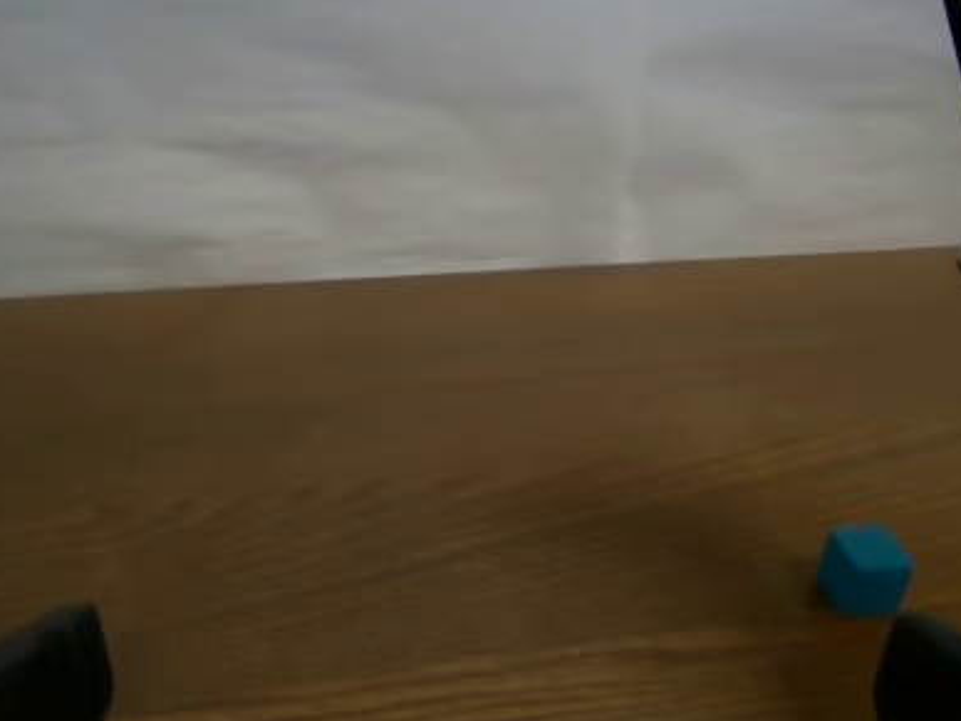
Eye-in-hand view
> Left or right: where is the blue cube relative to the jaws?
Right.
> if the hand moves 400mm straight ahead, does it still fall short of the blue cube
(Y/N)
N
